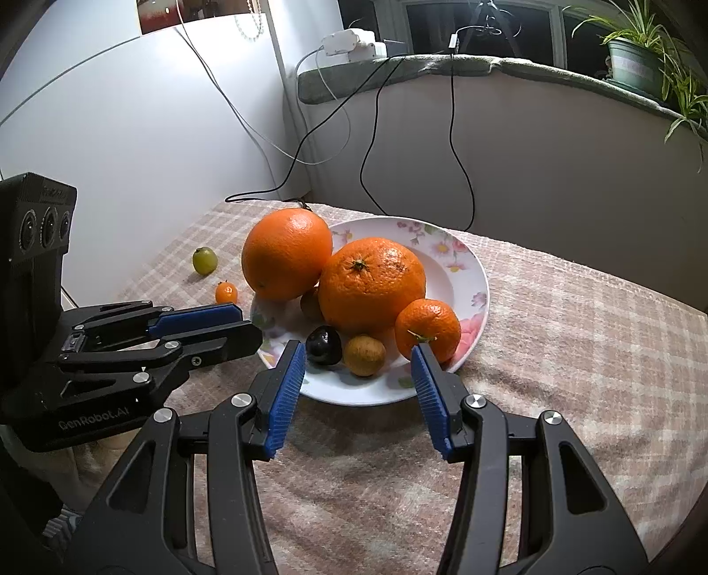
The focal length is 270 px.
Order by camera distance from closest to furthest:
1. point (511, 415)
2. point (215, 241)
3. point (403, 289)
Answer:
point (511, 415) < point (403, 289) < point (215, 241)

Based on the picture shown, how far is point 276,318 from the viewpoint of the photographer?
205mm

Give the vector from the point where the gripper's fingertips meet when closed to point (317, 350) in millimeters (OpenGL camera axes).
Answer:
(-25, -9, -39)

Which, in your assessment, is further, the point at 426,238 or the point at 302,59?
the point at 302,59

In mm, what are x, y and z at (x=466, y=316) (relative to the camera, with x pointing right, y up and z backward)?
(74, -25, -171)

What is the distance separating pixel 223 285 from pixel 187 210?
0.983ft

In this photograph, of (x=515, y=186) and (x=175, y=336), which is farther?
(x=515, y=186)

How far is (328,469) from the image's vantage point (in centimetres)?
13.5

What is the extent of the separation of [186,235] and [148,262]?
0.095 m

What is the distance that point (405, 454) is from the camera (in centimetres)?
13.7

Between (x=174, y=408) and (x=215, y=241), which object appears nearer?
(x=174, y=408)

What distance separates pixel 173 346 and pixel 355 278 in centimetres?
10.9

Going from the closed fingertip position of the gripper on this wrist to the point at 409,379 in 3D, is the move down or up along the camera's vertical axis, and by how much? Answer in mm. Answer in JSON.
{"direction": "down", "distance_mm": 21}

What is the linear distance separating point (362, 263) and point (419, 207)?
1.550 feet

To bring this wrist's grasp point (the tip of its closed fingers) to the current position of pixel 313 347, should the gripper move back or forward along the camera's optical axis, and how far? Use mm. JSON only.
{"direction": "forward", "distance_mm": 40}

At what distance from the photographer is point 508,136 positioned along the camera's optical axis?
0.381m

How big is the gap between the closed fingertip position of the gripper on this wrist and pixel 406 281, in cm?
5.8

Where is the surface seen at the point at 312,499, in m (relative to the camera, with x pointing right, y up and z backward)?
(-0.026, -0.130, -0.121)

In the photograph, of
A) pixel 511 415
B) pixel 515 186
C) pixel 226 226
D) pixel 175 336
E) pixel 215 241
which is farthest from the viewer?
pixel 515 186

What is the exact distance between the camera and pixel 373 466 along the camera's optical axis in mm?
134

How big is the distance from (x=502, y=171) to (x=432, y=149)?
14.2 cm

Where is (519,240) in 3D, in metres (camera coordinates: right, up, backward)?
(0.354, 0.083, -0.508)

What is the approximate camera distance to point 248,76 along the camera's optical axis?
0.438m

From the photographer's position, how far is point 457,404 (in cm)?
7.6

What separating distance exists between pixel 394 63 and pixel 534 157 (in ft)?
1.013

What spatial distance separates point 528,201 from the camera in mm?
443

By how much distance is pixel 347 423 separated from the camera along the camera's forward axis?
158 mm
